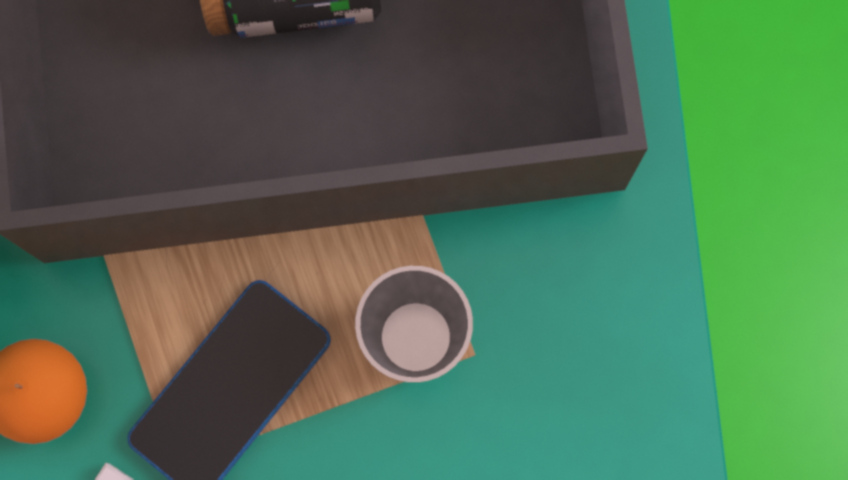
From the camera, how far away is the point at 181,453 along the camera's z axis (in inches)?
40.64

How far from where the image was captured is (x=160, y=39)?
1091mm

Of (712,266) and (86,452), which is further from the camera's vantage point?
(712,266)

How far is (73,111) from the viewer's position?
1.08 m

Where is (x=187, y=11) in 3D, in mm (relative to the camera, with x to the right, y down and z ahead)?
(-166, -160, 1095)

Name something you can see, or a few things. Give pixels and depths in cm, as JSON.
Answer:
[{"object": "phone", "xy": [230, 386], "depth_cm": 104.0}]

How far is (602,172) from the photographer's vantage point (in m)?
1.00

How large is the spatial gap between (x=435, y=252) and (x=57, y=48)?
30.1 cm

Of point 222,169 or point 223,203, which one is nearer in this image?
point 223,203

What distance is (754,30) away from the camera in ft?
6.63

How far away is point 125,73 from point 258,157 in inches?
4.38

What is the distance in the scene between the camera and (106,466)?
102.7 cm

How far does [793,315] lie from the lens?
6.408ft

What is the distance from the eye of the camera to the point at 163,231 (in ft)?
3.32

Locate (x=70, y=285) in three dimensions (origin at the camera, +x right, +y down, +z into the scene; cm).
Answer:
(-24.0, 3.1, 106.4)

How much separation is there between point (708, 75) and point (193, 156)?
1.08 meters

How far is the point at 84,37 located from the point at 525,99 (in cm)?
31.1

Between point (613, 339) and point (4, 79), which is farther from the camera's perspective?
point (613, 339)
